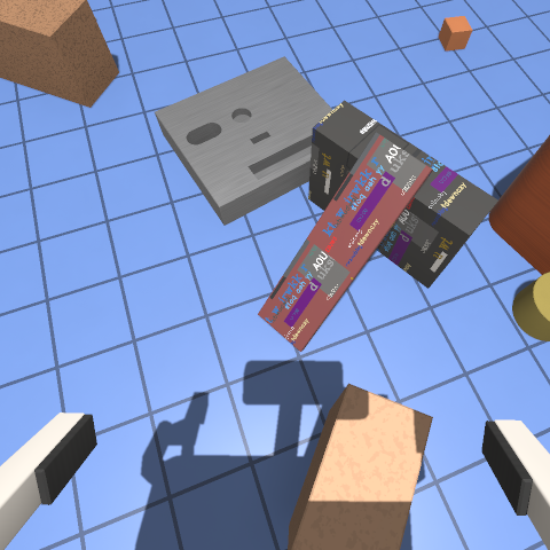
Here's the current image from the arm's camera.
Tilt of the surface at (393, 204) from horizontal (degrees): 40
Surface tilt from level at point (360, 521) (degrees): 0
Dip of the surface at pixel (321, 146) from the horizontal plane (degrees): 90
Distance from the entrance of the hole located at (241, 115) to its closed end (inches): 0.3
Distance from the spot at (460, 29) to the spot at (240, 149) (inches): 10.9
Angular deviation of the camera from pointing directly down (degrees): 24
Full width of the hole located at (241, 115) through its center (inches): 0.7
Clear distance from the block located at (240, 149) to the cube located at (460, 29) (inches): 6.8
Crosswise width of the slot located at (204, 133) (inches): 0.7
